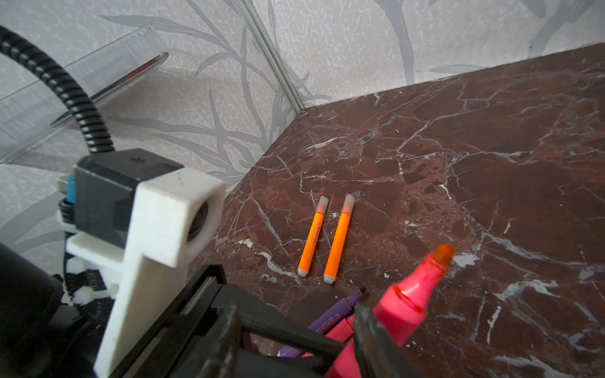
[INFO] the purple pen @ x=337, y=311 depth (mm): 237
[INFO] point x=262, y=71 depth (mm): 707
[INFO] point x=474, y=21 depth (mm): 388
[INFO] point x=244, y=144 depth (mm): 699
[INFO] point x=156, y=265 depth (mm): 90
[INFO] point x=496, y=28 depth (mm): 378
